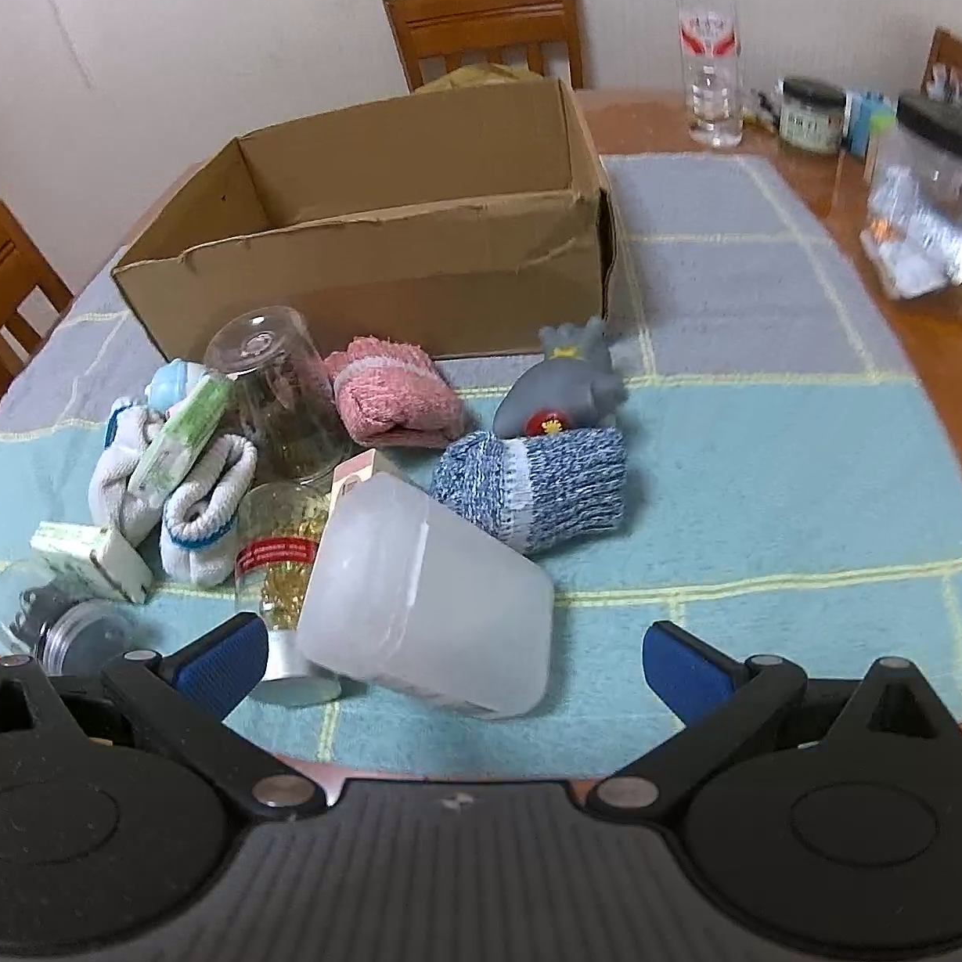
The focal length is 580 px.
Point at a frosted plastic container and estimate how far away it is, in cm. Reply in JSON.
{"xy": [426, 595], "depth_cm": 17.6}
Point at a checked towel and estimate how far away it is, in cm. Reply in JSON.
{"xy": [750, 482], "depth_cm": 25.9}
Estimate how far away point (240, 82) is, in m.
1.037
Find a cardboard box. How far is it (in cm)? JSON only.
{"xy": [401, 264], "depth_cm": 28.2}
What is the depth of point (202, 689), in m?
0.098
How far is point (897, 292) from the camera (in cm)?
30.8
